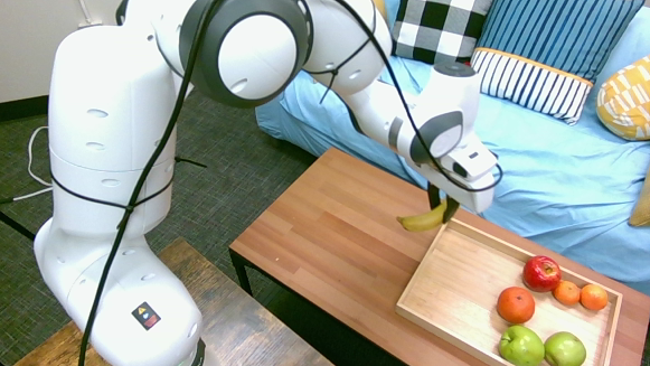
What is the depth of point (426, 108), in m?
0.701
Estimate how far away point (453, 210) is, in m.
0.908
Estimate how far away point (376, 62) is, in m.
0.518
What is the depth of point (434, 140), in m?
0.689
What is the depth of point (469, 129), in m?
0.764
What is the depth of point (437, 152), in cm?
71.0
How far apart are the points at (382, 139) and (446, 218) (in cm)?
28.0
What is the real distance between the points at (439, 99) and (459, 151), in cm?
12.5
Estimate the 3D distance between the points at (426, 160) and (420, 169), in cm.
20.7
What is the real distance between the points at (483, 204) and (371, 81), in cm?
38.9
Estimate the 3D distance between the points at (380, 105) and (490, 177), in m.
0.237
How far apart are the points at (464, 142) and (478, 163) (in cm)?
4.3
